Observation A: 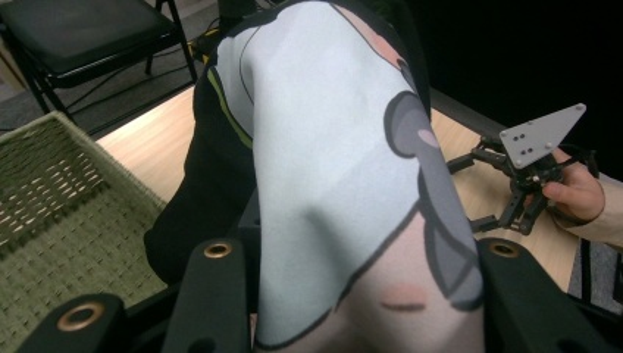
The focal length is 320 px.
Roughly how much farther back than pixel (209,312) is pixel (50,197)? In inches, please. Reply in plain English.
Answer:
Depth difference is 11.5 in.
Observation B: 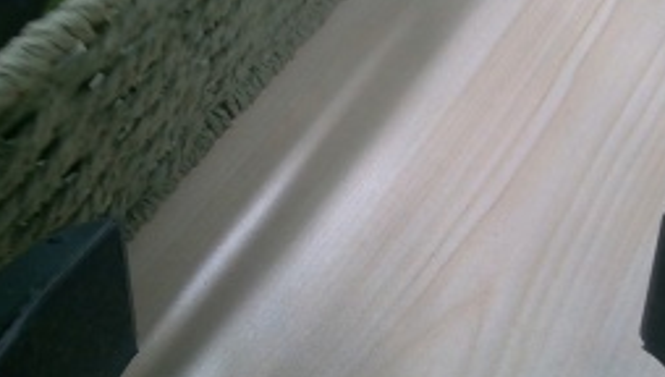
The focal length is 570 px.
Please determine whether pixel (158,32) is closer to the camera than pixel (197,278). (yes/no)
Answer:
yes
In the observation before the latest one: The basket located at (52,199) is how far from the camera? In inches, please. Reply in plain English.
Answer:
That's 13.7 in.
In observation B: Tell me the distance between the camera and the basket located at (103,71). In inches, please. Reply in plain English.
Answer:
That's 4.1 in.
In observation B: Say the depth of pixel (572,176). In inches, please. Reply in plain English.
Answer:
It's 6.7 in away.
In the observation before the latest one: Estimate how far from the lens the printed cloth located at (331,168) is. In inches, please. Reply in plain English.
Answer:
Somewhere near 2.4 in.
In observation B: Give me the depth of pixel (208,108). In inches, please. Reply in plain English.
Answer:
It's about 5.8 in away.
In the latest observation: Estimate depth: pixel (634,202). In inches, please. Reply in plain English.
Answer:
Estimated at 6.7 in.
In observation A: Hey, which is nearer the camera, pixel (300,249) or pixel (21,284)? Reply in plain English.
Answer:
Going with pixel (300,249).
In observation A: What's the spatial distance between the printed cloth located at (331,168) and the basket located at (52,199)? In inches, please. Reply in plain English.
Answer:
~16.2 in
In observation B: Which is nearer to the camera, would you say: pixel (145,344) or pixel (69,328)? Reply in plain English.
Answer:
Pretty sure it's pixel (69,328).
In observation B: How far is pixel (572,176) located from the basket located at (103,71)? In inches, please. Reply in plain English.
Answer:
Estimated: 5.2 in.
